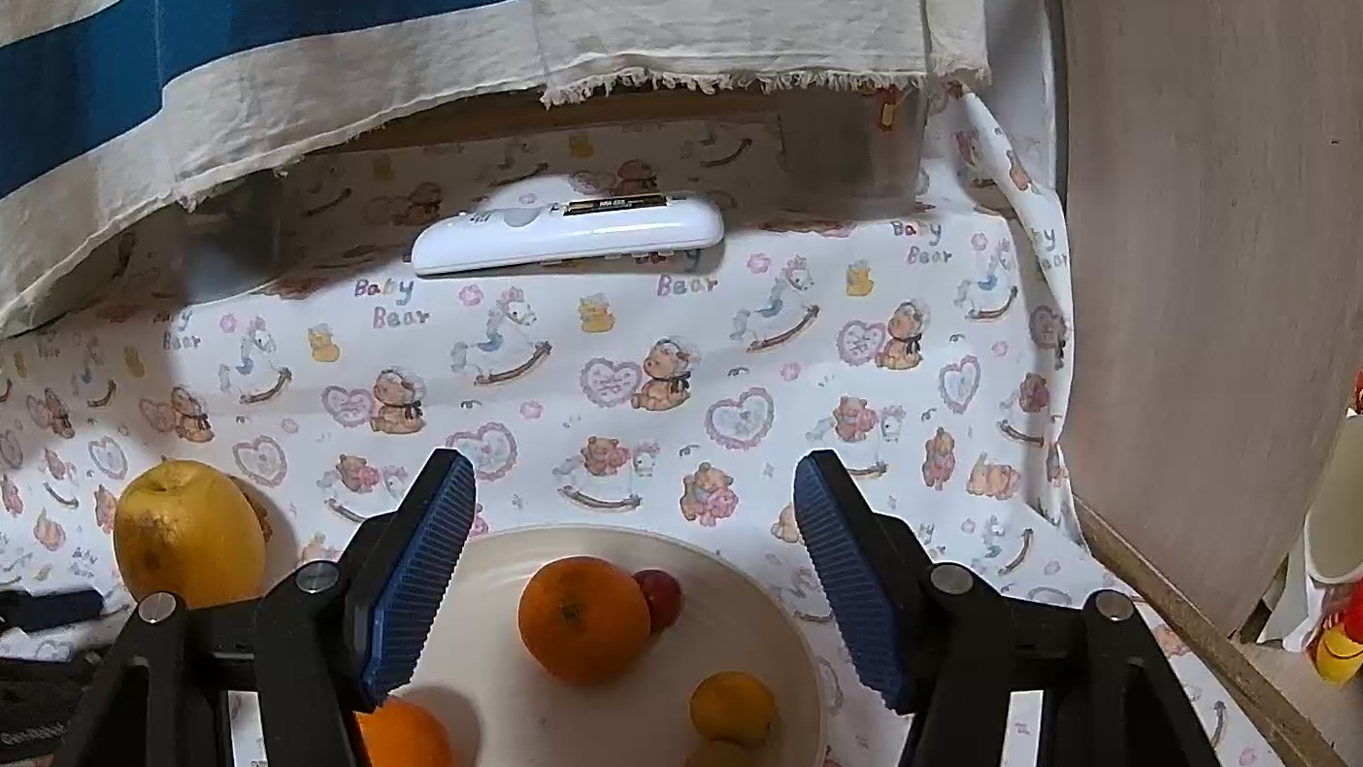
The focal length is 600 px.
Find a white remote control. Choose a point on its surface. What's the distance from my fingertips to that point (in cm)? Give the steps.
Where the fingertips would meet: at (640, 466), depth ≈ 12.9 cm
White remote control: at (616, 223), depth ≈ 25.0 cm
Forward = object depth − fingertip depth = 25.0 − 12.9 = 12.1 cm
Right of the fingertips ≈ -0.9 cm
Down from the fingertips ≈ -7.0 cm
Distance = √(forward² + right² + down²) = √(12.1² + (-0.9)² + (-7.0)²) = 14.0 cm
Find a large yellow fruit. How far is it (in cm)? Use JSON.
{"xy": [185, 530], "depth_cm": 20.3}
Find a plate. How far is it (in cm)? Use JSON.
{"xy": [519, 727], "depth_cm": 17.9}
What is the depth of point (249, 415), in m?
0.266
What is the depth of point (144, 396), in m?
0.252
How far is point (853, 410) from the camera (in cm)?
29.5
